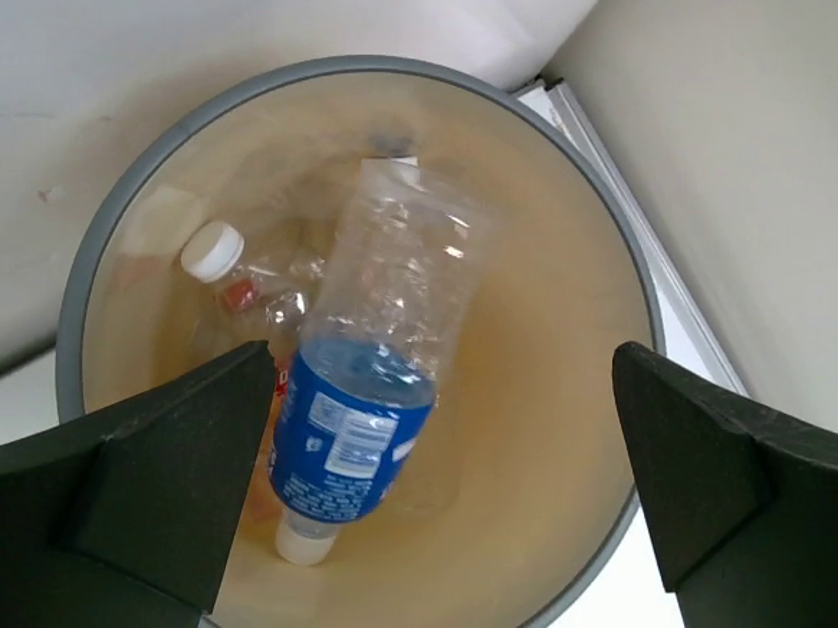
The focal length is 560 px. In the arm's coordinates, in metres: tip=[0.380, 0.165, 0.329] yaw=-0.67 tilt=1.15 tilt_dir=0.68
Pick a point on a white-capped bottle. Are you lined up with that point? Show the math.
White-capped bottle: at (230, 266)
Going straight down, the gripper lands at: (349, 374)
Offset right in the image ≈ -0.046 m
Offset up in the image ≈ 0.061 m
Image right, in the arm's axes = (cos(yaw), sin(yaw)) = (cos(-0.67), sin(-0.67)) = (0.784, -0.621)
Image up, in the arm's axes = (-sin(yaw), cos(yaw)) = (0.621, 0.784)
Move = offset right × image right + offset up × image up = -0.046 × (0.784, -0.621) + 0.061 × (0.621, 0.784) = (0.002, 0.076) m
New position = tip + move = (0.380, 0.165) + (0.002, 0.076) = (0.382, 0.241) m
Length of the move = √(0.002² + 0.076²) = 0.076 m
Lined up (within 0.02 m)? 0.076 ≥ 0.02, so no
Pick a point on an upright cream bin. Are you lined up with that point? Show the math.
Upright cream bin: at (360, 68)
Going straight down, the gripper lands at: (349, 374)
Offset right in the image ≈ -0.010 m
Offset up in the image ≈ 0.117 m
Image right, in the arm's axes = (cos(yaw), sin(yaw)) = (cos(-0.67), sin(-0.67)) = (0.784, -0.621)
Image up, in the arm's axes = (-sin(yaw), cos(yaw)) = (0.621, 0.784)
Move = offset right × image right + offset up × image up = -0.010 × (0.784, -0.621) + 0.117 × (0.621, 0.784) = (0.065, 0.098) m
New position = tip + move = (0.380, 0.165) + (0.065, 0.098) = (0.445, 0.263) m
Length of the move = √(0.065² + 0.098²) = 0.118 m
Lined up (within 0.02 m)? 0.118 ≥ 0.02, so no
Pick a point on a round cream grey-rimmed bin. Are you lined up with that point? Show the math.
Round cream grey-rimmed bin: at (388, 65)
Going straight down, the gripper lands at: (349, 374)
Offset right in the image ≈ 0.002 m
Offset up in the image ≈ 0.123 m
Image right, in the arm's axes = (cos(yaw), sin(yaw)) = (cos(-0.67), sin(-0.67)) = (0.784, -0.621)
Image up, in the arm's axes = (-sin(yaw), cos(yaw)) = (0.621, 0.784)
Move = offset right × image right + offset up × image up = 0.002 × (0.784, -0.621) + 0.123 × (0.621, 0.784) = (0.078, 0.095) m
New position = tip + move = (0.380, 0.165) + (0.078, 0.095) = (0.458, 0.260) m
Length of the move = √(0.078² + 0.095²) = 0.123 m
Lined up (within 0.02 m)? 0.123 ≥ 0.02, so no
